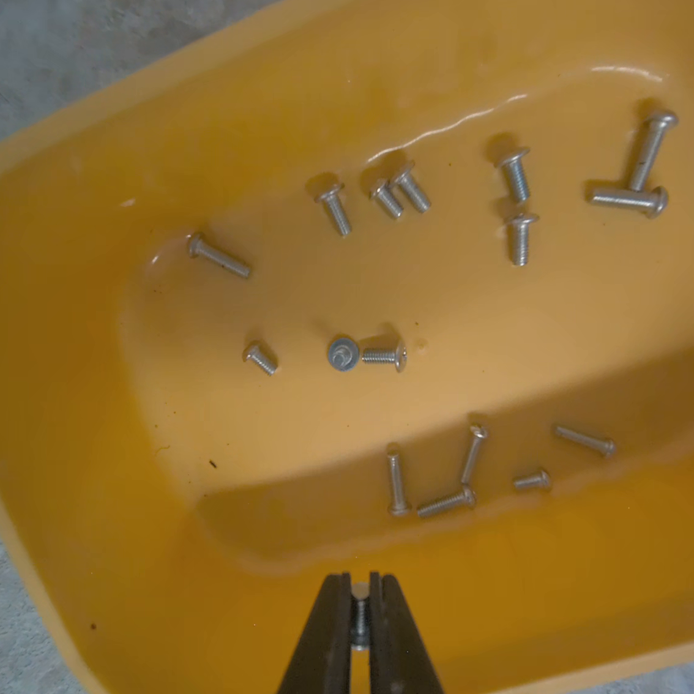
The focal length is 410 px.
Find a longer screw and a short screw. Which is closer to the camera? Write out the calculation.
Longer screw: pixel (659, 119), depth ≈ 13.2 cm
Short screw: pixel (463, 499), depth ≈ 16.0 cm
Depths: 13.2 < 16.0
Closer to the camera: longer screw
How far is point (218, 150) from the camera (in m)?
0.117
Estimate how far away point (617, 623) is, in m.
0.114
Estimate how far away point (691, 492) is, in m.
0.141
